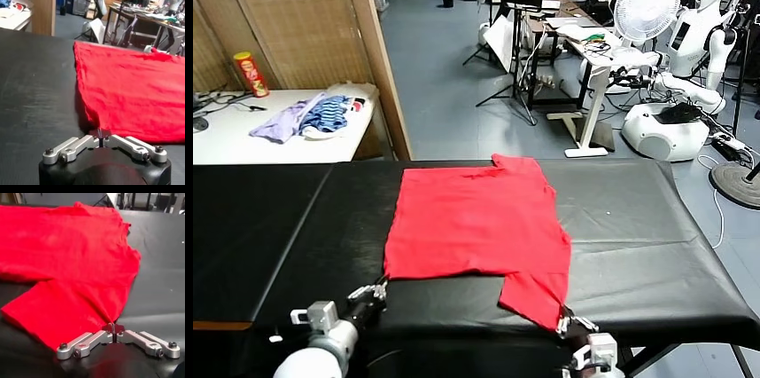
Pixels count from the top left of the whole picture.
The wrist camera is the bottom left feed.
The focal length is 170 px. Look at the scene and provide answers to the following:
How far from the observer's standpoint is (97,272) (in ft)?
1.040

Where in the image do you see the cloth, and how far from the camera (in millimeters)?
[58,258], 350 millimeters

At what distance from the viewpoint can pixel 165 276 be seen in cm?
32.5

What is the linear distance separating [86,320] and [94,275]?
0.092 meters

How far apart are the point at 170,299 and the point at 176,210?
158.3cm

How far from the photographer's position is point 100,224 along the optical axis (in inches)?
18.68

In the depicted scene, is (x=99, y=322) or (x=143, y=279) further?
(x=143, y=279)

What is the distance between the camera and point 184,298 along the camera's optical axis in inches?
10.95

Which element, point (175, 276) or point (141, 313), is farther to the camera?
point (175, 276)

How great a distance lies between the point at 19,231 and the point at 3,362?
33.4 cm

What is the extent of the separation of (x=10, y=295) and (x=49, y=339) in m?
0.121

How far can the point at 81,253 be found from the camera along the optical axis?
0.365 meters

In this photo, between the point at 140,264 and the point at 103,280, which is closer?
the point at 103,280

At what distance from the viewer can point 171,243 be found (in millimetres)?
432

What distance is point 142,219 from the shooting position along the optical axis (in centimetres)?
55.9

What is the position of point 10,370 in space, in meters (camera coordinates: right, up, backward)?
(-0.099, -0.103, -0.206)

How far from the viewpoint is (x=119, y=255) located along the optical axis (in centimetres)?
36.0

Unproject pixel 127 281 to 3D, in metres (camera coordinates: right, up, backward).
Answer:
(0.065, 0.008, -0.299)
